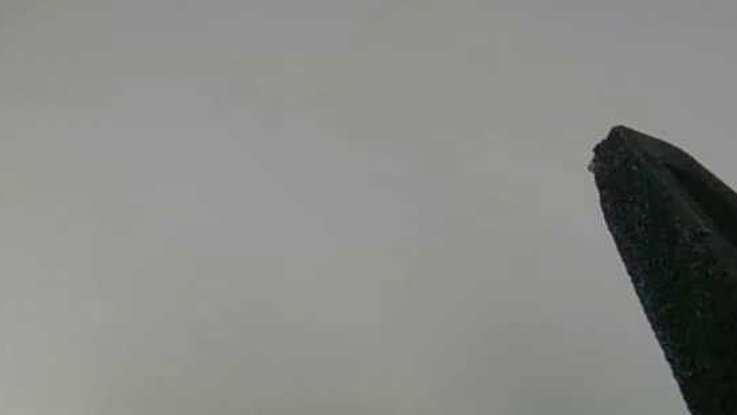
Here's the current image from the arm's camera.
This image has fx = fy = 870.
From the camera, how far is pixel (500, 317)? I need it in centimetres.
27.9 cm

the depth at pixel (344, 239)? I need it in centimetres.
29.6 cm

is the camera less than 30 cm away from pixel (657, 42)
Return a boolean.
False

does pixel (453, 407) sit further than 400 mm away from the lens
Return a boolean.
False

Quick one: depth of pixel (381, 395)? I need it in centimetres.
25.3 cm

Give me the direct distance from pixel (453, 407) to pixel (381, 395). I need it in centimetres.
2.0 cm

